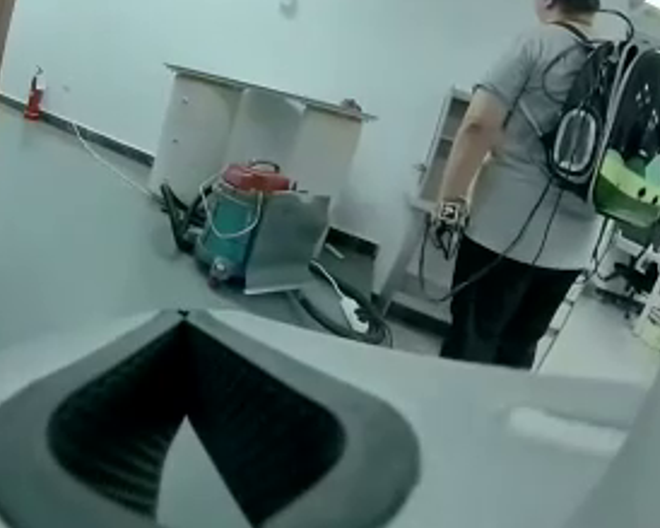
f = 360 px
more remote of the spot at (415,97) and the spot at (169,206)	the spot at (415,97)
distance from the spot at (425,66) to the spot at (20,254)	6.8 ft
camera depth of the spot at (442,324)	7.2 ft
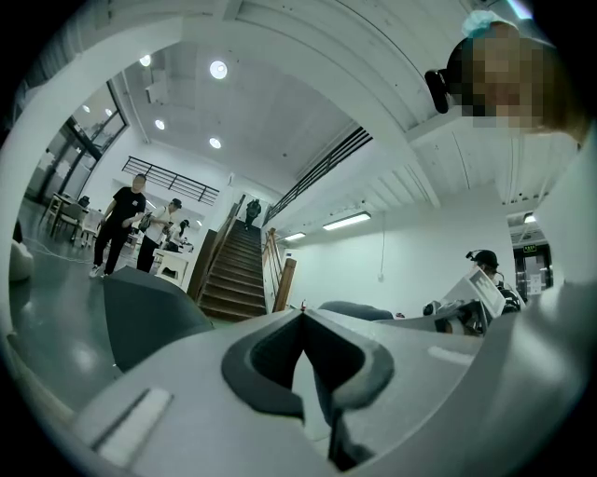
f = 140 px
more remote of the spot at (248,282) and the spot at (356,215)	the spot at (248,282)
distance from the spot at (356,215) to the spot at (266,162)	19.5 ft
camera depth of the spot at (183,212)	16.1 ft
